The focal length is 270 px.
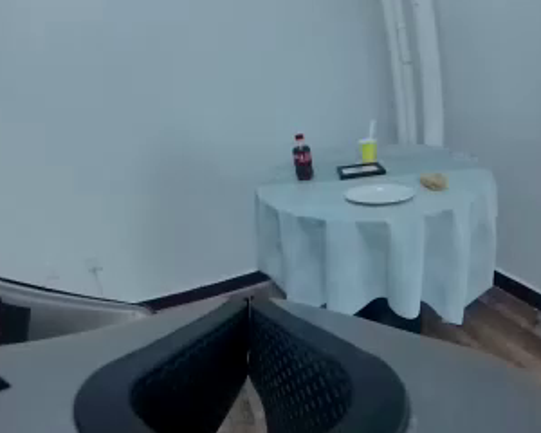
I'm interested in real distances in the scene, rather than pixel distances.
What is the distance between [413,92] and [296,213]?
34.77 inches

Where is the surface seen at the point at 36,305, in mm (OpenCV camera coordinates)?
(-92, 40, 88)

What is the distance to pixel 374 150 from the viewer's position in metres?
1.008

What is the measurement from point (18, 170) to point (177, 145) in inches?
32.15

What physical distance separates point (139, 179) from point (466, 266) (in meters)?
1.300

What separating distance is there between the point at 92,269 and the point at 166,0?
140.7 cm

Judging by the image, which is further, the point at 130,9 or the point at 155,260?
the point at 155,260

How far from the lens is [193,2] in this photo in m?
0.988

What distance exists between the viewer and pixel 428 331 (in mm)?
1101

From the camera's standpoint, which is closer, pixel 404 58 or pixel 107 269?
pixel 404 58

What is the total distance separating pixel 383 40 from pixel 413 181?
43.23 inches

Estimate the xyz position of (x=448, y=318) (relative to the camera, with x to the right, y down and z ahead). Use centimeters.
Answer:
(47.6, 28.7, 67.4)

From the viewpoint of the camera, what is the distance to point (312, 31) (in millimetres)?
1211

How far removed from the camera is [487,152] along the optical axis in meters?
1.007

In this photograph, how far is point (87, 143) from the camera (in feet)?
3.527

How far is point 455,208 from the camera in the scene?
0.579m

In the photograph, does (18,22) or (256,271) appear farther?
(256,271)

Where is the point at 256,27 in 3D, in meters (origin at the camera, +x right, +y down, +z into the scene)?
(-0.054, -0.909, 1.124)

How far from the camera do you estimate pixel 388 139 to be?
1538 millimetres

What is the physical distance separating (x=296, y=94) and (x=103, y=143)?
98.8 cm

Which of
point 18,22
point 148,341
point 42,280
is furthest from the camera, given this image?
point 42,280

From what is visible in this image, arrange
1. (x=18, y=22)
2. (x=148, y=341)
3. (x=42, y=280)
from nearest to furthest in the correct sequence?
(x=148, y=341) → (x=18, y=22) → (x=42, y=280)

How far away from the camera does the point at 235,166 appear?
1341 millimetres
